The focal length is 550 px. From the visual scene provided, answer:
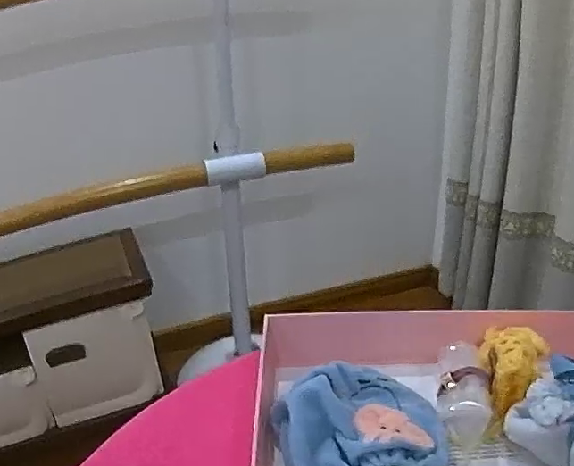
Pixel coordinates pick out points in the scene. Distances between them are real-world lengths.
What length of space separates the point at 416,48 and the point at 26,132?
1116 millimetres

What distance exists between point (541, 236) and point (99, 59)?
3.994 feet

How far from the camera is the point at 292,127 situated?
157.9 cm

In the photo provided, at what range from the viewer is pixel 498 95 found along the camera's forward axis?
1.323 m

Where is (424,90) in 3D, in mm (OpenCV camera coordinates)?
(415, -461, 1687)

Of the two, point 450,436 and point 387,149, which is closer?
point 450,436

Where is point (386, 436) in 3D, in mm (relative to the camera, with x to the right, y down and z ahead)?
(62, 127, 331)

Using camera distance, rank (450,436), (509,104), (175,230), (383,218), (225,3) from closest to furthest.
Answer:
(450,436) → (225,3) → (509,104) → (175,230) → (383,218)

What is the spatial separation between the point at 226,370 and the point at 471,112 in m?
1.286

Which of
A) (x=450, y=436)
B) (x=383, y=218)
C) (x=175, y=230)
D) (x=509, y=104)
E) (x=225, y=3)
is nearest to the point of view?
(x=450, y=436)

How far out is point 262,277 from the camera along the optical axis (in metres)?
1.725

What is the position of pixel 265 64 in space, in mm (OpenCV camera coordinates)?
(-62, -463, 1481)

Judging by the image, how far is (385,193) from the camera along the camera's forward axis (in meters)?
1.784

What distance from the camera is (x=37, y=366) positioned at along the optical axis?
1142 mm

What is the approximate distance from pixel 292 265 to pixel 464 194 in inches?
22.57

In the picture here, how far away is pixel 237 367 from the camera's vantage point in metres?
0.450

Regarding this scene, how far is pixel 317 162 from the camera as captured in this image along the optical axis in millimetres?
1255

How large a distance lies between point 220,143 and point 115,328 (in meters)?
0.470

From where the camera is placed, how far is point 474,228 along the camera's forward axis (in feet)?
5.044

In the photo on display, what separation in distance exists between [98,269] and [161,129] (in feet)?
1.329

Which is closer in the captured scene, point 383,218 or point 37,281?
point 37,281

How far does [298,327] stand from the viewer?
1.370 feet

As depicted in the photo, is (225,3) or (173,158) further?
(173,158)
